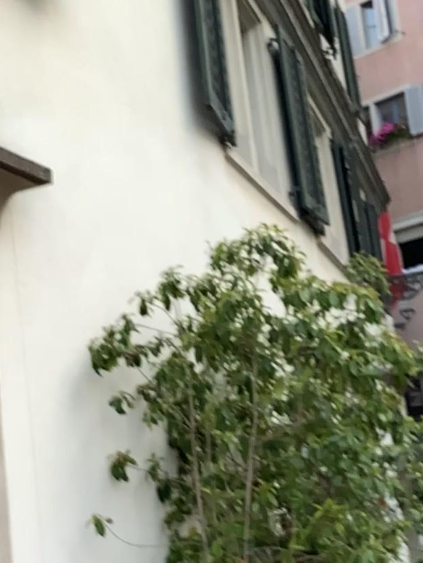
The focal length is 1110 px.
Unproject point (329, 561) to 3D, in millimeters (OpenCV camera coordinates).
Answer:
(411, 977, 3832)

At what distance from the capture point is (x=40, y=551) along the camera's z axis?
11.8 ft

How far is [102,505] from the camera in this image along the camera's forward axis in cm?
406

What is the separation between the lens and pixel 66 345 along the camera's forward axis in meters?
4.05

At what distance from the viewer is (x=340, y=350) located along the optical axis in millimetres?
3944

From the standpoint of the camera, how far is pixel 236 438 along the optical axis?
3917 mm

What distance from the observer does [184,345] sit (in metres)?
4.17

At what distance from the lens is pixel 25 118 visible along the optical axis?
13.4ft

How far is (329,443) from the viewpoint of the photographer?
382cm

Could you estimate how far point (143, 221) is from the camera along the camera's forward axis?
16.4ft
